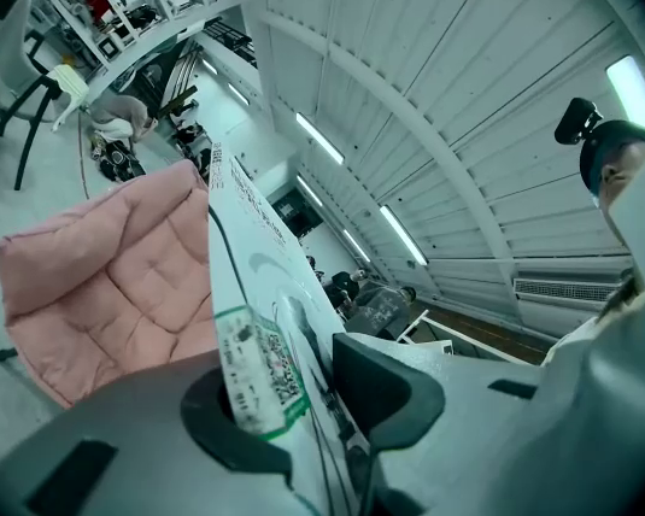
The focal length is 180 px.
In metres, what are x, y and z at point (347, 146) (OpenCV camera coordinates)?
(0.503, -2.086, 3.067)

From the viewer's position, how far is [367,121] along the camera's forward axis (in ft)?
7.549

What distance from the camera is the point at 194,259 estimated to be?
2.057ft

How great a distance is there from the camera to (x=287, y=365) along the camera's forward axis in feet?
0.242

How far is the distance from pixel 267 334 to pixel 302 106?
4378 mm

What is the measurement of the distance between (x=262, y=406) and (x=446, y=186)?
2.877 metres

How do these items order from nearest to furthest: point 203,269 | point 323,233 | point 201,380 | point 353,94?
1. point 201,380
2. point 203,269
3. point 353,94
4. point 323,233

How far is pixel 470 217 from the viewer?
216.0 cm

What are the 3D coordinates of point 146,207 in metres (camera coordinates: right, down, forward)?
(-0.585, -0.161, 0.438)

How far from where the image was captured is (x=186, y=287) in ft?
1.927

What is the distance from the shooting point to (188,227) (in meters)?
0.588

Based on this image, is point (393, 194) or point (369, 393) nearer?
point (369, 393)

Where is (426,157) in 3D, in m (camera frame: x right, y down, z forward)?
(1.372, -1.287, 2.023)

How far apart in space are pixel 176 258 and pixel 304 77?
12.038 feet

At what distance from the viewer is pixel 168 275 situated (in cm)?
54.9

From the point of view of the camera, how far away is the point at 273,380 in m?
0.061

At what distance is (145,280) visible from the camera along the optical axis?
1.584 ft

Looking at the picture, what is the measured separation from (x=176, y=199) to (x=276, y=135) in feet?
15.261

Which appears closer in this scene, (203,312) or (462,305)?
(203,312)

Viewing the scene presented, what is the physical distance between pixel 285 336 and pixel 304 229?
4483 millimetres

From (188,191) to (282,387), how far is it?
0.785 metres

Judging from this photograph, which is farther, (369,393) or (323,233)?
(323,233)

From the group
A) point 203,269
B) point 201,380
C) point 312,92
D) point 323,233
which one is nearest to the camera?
point 201,380
